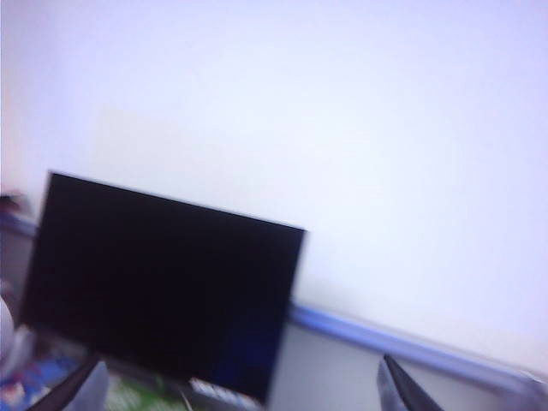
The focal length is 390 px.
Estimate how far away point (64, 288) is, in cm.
76.5
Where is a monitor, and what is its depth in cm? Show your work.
Location: (163, 283)
Endpoints: (140, 367), (178, 202)
Apparent size = √((178 − 140)² + (367 − 202)²) = 169 px
Actual size ≈ 31.4 cm
Depth = focal length × actual size / apparent size = 390 × 31.4 / 169 = 72.5 cm
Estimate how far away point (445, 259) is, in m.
0.677
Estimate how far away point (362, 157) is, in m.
0.712
